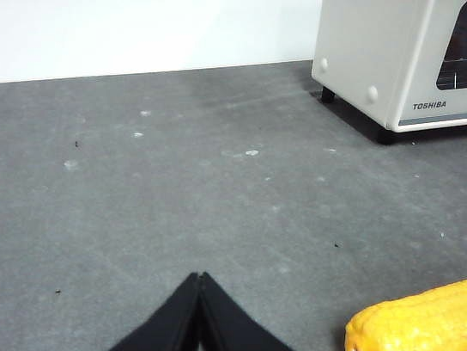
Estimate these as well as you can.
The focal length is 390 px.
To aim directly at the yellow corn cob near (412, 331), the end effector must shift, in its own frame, down.
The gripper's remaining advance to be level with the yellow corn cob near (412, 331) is 0.061 m.
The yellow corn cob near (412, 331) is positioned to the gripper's right.
